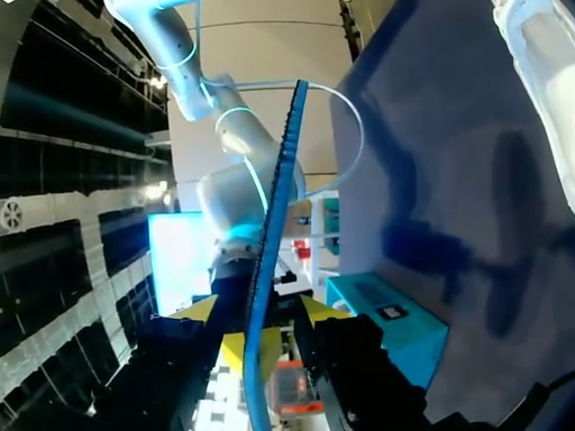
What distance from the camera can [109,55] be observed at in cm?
334.4

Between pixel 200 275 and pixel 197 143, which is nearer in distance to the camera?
pixel 200 275

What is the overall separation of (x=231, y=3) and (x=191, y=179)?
1.917 m

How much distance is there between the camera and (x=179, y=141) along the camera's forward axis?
6.413ft

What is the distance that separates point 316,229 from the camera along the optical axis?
178.0cm

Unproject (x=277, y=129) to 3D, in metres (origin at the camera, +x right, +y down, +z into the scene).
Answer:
(-0.074, -0.763, 2.021)

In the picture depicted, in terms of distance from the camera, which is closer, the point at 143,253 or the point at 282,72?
the point at 282,72

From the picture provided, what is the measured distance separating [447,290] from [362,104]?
1.813ft

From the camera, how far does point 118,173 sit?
444.6 cm

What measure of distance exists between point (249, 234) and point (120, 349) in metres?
6.240

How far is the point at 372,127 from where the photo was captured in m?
0.599

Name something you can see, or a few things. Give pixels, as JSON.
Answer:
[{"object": "insole", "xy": [279, 190]}, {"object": "shoe", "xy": [560, 76]}]

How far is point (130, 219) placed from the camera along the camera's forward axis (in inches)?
195.71

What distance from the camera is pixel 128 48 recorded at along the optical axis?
3947mm

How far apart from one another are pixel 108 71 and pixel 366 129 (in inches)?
231.25

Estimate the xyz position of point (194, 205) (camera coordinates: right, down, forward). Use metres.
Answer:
(-0.890, -0.089, 2.168)

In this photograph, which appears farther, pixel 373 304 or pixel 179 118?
pixel 179 118

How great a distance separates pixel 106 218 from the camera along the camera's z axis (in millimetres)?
4074
